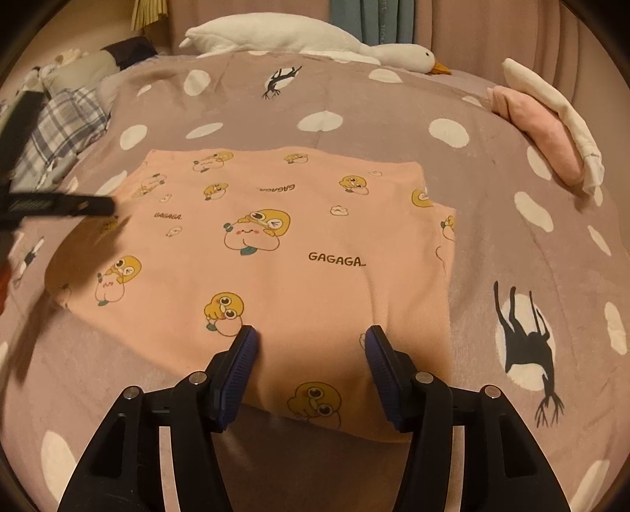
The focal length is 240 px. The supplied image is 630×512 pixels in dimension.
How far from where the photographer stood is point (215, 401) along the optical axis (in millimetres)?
67

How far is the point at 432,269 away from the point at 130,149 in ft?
1.77

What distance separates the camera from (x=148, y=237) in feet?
0.55

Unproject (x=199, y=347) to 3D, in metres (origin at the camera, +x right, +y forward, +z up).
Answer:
(-0.063, 0.118, -0.041)

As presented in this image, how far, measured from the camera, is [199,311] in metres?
0.13

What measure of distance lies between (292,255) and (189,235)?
0.278 ft

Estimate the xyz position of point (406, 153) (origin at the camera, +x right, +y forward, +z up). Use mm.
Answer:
(115, 260, 146)

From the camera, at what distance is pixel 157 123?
1.188 feet

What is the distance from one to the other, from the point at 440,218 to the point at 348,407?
144mm

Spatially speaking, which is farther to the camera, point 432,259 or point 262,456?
point 432,259

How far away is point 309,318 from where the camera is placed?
0.13m

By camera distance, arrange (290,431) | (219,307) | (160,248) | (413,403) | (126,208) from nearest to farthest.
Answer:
1. (413,403)
2. (290,431)
3. (219,307)
4. (160,248)
5. (126,208)

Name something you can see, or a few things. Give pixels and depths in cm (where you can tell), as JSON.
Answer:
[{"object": "plaid cloth", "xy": [63, 133]}, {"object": "mauve polka-dot blanket", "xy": [512, 244], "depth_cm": 15.6}, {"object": "white plush goose", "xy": [315, 43]}, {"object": "peach-pink garment", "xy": [275, 252], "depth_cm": 15.4}]

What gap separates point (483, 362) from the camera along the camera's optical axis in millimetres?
107

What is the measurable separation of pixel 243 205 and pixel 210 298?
0.08m

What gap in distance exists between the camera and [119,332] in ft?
0.39

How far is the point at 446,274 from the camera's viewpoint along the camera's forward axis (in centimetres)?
14.2

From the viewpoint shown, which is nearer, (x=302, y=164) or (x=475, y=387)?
(x=475, y=387)
